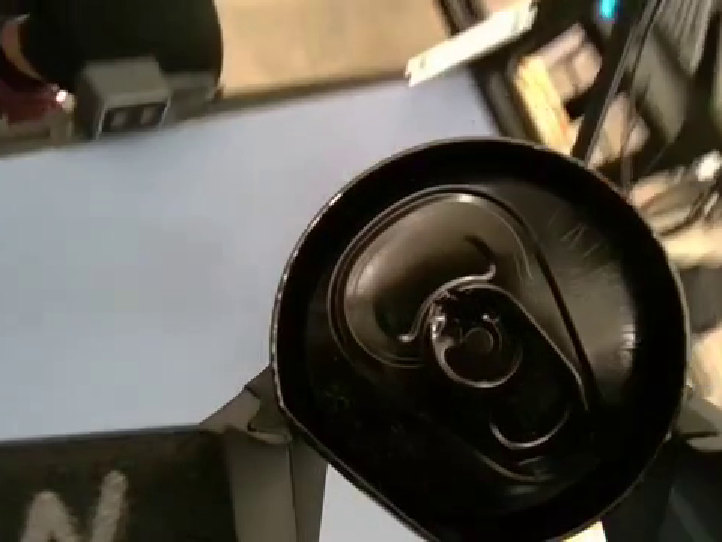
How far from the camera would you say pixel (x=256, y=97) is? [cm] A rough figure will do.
Around 42 centimeters.
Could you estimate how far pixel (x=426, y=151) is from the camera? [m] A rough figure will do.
Around 0.08 meters.
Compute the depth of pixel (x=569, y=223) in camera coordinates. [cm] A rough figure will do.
Around 8 centimeters.
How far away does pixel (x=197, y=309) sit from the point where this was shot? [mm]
Around 347 millimeters.
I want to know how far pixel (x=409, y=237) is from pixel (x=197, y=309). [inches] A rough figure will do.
Around 11 inches.
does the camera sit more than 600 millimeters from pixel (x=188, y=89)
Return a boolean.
False
